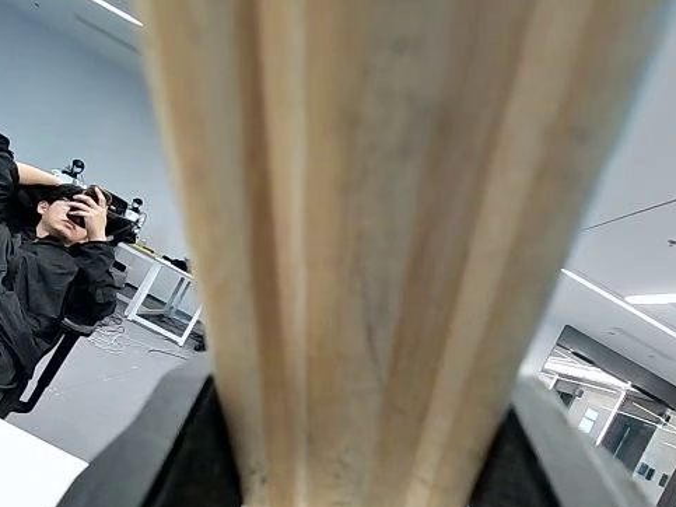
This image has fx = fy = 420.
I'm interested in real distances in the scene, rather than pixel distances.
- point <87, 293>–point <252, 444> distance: 145 cm
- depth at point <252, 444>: 7 cm
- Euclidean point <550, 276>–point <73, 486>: 7 cm
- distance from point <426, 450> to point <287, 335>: 3 cm
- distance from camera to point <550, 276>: 5 cm
